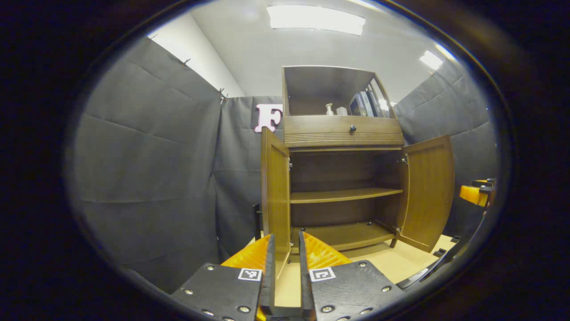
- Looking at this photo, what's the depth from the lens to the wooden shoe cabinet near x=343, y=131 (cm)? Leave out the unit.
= 56.5
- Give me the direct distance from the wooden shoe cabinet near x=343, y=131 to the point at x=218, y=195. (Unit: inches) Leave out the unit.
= 39.6
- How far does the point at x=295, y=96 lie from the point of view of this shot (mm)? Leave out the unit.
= 975
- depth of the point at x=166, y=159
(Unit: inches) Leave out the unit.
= 24.8
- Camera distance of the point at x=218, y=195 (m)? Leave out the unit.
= 1.017
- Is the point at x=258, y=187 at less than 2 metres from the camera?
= Yep.
